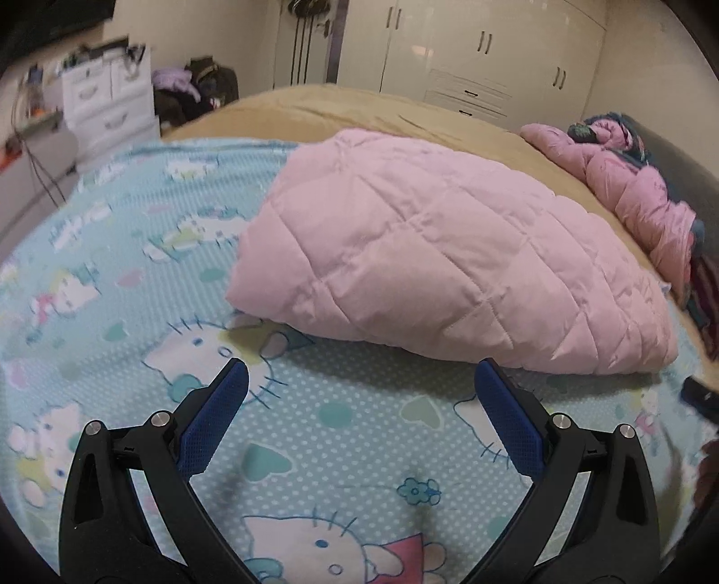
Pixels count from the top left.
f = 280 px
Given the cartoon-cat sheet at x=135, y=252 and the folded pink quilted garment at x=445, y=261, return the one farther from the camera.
the cartoon-cat sheet
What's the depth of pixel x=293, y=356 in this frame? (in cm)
19 centimeters
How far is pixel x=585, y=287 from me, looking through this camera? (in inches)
7 inches
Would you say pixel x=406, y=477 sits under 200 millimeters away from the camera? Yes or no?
yes
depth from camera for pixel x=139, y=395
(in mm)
133 millimeters
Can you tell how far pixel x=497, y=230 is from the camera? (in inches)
7 inches
